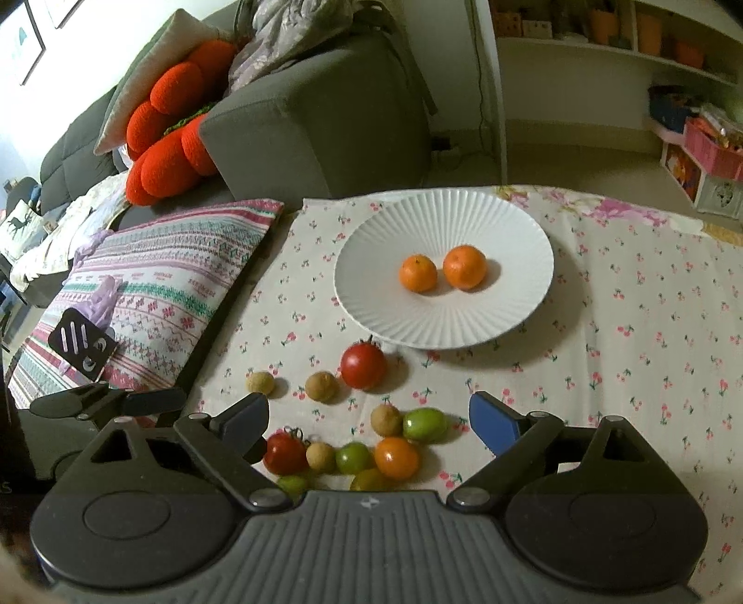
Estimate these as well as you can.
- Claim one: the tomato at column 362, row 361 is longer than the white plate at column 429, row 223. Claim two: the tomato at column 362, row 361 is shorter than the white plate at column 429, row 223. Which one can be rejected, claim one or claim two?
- claim one
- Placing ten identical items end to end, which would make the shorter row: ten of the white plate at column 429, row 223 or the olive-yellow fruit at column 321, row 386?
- the olive-yellow fruit
